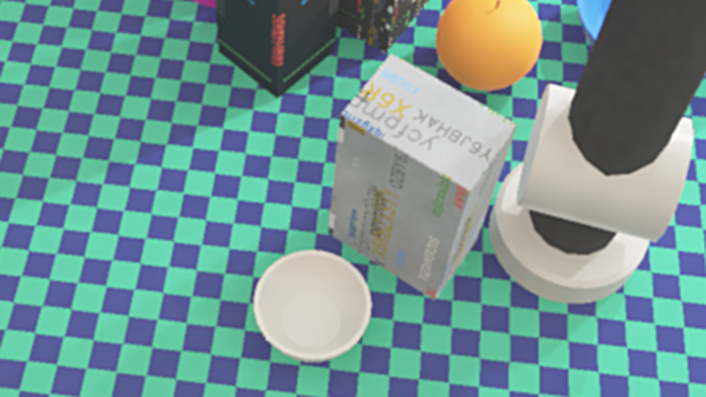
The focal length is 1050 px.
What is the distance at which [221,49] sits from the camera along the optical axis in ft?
2.837

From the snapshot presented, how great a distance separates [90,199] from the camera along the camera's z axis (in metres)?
0.796

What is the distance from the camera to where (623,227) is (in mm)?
696

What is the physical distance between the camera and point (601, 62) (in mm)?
619

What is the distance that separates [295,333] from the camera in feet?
2.462

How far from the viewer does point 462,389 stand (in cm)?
74.3
